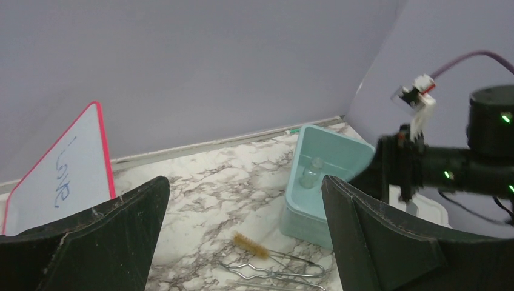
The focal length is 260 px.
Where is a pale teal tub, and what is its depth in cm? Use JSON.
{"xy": [345, 153], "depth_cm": 74.1}
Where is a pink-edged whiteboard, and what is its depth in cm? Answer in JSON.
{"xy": [66, 184], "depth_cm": 42.9}
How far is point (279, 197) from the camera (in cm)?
70.7
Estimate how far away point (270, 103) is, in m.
0.818
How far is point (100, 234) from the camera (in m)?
0.082
